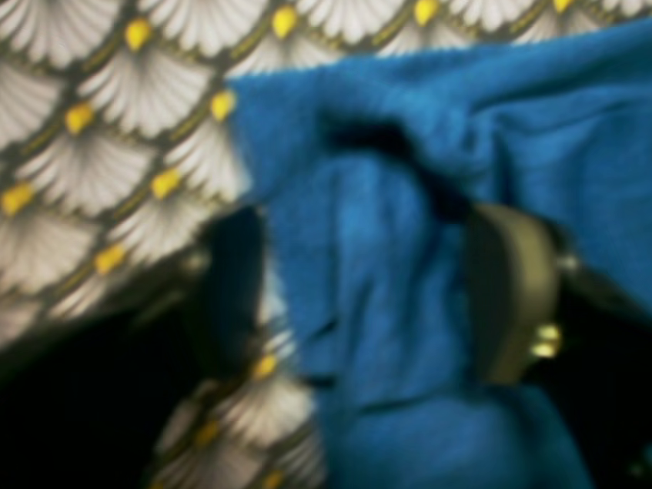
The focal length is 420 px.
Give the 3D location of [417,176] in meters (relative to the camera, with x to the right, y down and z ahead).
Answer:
(0.023, -0.017, 0.104)

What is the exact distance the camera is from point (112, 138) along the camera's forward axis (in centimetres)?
12.3

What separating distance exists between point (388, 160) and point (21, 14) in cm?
10.3

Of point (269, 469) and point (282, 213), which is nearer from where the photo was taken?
point (282, 213)

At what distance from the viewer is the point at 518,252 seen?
7.6cm

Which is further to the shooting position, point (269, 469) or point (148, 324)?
point (269, 469)

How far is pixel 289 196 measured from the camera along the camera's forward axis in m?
0.109

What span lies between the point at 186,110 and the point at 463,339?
98mm

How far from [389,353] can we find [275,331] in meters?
0.037

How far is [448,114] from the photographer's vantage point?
99 millimetres

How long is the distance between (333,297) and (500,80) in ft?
0.231

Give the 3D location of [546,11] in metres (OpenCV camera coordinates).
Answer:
(0.061, -0.064, 0.111)

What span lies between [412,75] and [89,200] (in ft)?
0.314

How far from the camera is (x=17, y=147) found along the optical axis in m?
0.123

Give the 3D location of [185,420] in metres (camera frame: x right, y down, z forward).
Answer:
(-0.044, 0.055, 0.134)

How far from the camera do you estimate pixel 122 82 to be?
120 millimetres

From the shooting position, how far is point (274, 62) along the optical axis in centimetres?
11.8

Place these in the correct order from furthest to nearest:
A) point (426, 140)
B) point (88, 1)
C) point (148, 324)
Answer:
point (88, 1) → point (426, 140) → point (148, 324)

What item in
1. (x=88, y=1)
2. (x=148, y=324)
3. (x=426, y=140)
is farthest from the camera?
(x=88, y=1)

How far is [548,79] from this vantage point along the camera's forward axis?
101 millimetres

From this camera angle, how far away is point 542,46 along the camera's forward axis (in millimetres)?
109
